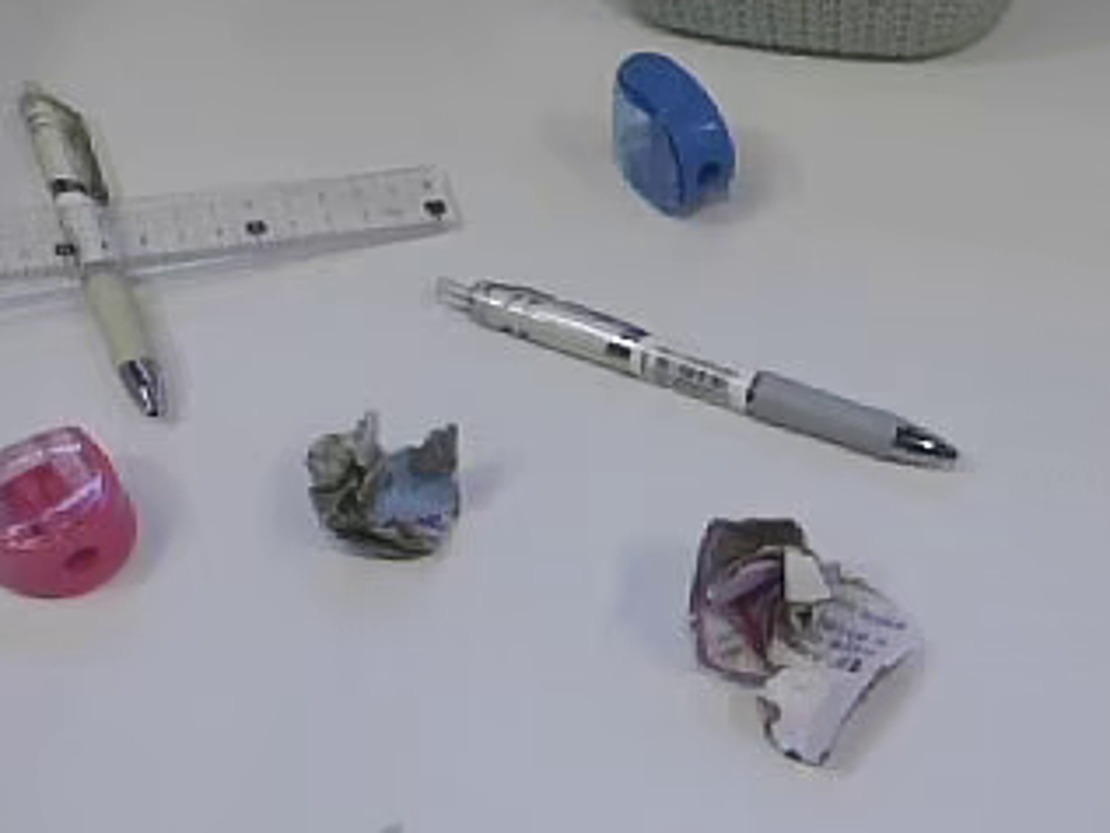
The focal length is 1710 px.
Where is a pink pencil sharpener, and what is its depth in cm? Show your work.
Pixel: (43, 509)
Endpoints: (10, 449), (82, 593)
Apparent span = √((82 − 10)² + (593 − 449)²) = 161 px
Real span ≈ 4.0 cm
Distance = focal length × real span ÷ apparent span = 1710 × 4.0 ÷ 161 = 42.5 cm
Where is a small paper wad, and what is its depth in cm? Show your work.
Pixel: (793, 624)
Endpoints: (699, 566), (863, 698)
Apparent span = √((863 − 699)² + (698 − 566)²) = 211 px
Real span ≈ 4.7 cm
Distance = focal length × real span ÷ apparent span = 1710 × 4.7 ÷ 211 = 38.1 cm
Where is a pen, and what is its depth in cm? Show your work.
Pixel: (519, 309)
Endpoints: (438, 283), (955, 461)
Apparent span = √((955 − 438)² + (461 − 283)²) = 547 px
Real span ≈ 15.0 cm
Distance = focal length × real span ÷ apparent span = 1710 × 15.0 ÷ 547 = 46.9 cm
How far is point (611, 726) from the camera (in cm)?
39.0
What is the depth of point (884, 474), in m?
0.436
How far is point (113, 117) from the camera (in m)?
0.521
